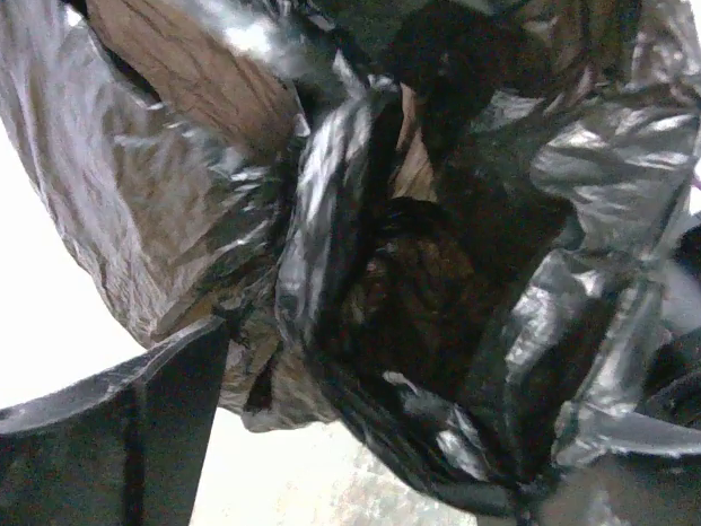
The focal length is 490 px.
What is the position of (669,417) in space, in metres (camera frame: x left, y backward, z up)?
(-0.125, -0.187, -0.060)

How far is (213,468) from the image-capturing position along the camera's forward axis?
1.165 feet

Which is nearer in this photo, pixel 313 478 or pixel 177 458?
pixel 177 458

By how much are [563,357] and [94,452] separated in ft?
0.25

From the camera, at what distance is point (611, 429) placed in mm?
66

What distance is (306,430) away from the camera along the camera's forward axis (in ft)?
1.17

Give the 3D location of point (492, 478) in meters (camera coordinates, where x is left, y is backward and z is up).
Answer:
(-0.028, -0.095, -0.043)

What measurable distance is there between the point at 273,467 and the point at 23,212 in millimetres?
554

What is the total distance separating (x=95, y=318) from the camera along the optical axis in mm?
512

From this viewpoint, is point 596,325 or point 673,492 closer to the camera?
point 673,492

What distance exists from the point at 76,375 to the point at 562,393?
19.30 inches

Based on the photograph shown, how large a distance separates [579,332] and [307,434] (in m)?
0.31

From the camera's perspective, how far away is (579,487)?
6.3cm

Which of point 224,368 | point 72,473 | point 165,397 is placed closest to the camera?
point 72,473

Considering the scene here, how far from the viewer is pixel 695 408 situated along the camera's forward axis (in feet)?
0.59

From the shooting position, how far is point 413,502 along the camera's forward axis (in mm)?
301

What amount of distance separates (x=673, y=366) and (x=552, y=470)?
14.0 cm

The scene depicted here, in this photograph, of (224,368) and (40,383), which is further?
(40,383)

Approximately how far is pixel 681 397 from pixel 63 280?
2.007ft

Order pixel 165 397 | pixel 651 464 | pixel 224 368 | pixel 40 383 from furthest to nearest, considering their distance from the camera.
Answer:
pixel 40 383, pixel 224 368, pixel 165 397, pixel 651 464

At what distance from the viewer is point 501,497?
0.09 meters

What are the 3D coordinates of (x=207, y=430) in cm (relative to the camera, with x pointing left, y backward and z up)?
(3.9, -13.1, -4.5)

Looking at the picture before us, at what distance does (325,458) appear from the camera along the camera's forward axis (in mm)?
338
